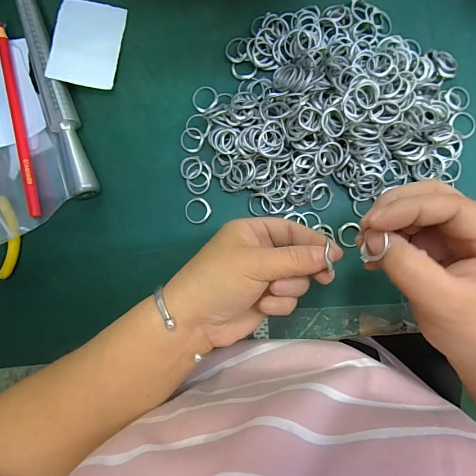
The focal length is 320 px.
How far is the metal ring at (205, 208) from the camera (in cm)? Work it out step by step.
Endpoints: (198, 197), (198, 224)
Physical size ≈ 2.4 cm
Size in pixels = 224 - 197 = 27 px
Distance = focal length · physical size / size in pixels = 320 · 2.4 / 27 = 28.4 cm
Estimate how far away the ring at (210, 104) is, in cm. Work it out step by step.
Endpoints: (203, 86), (203, 113)
Physical size ≈ 2.3 cm
Size in pixels = 113 - 86 = 27 px
Distance = focal length · physical size / size in pixels = 320 · 2.3 / 27 = 27.3 cm
